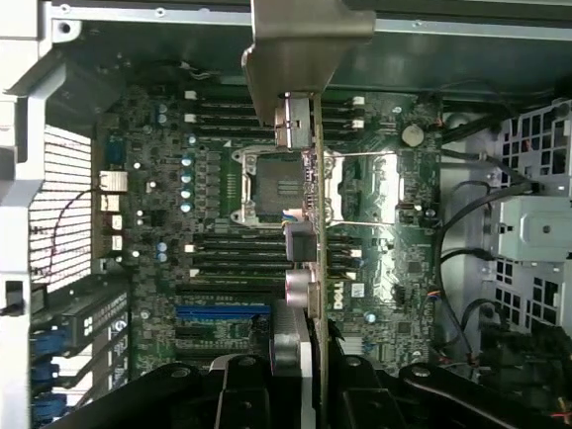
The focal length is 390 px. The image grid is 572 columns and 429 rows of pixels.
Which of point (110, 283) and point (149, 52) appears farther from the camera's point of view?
point (110, 283)

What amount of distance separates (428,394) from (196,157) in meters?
0.298

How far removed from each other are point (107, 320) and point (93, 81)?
0.586ft

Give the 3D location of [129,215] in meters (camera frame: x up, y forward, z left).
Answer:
(-0.001, 0.349, 0.142)

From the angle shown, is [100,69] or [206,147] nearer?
[100,69]

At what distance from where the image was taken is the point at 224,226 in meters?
0.356

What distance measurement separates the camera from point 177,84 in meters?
0.347

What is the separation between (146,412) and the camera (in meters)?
0.086

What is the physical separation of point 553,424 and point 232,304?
30.0 centimetres

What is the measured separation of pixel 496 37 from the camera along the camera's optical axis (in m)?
0.214

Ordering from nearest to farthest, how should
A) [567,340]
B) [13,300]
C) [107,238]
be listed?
[13,300] < [567,340] < [107,238]

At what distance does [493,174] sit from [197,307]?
0.310 m

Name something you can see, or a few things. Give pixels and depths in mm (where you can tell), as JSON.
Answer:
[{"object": "socket", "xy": [272, 181], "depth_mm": 355}, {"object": "motherboard", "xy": [209, 220], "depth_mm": 356}, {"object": "silvery bracket", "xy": [297, 34], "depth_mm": 85}, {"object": "gpu", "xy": [318, 270]}]

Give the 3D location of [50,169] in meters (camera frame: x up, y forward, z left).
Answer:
(0.029, 0.248, 0.153)

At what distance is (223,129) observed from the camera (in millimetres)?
351

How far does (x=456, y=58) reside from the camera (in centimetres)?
26.2

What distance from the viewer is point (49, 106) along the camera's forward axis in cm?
22.3

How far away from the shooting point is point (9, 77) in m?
0.202
